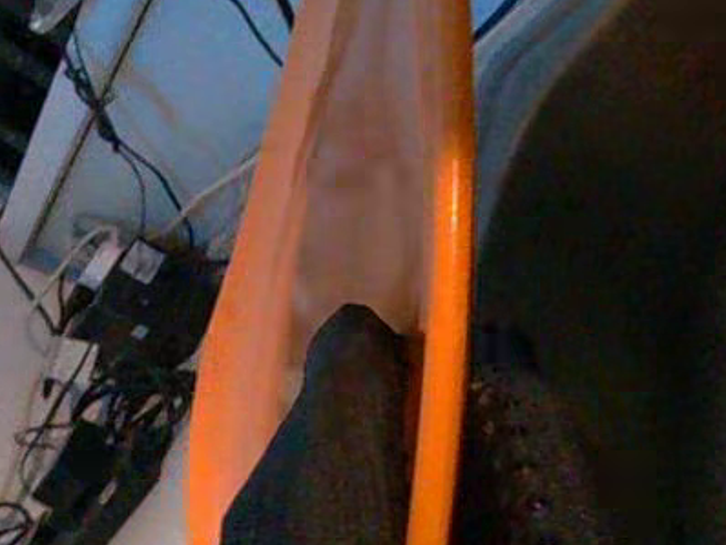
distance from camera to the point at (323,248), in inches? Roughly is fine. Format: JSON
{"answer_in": 6}
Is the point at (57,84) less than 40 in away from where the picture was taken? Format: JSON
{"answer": true}
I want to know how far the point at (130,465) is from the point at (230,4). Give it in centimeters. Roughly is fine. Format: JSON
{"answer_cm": 36}
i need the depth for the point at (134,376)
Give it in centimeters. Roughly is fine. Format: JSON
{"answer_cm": 71}
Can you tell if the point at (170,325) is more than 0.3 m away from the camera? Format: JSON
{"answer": true}
